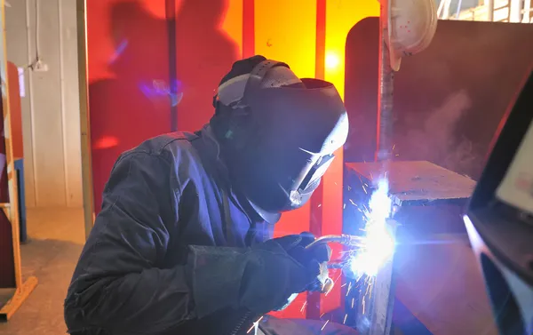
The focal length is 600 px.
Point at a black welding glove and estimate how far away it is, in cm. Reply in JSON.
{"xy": [252, 274], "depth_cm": 123.1}
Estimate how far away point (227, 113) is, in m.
1.321
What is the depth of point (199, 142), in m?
1.379
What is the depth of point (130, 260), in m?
1.183
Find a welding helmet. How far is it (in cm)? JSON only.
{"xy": [276, 132], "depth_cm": 126.4}
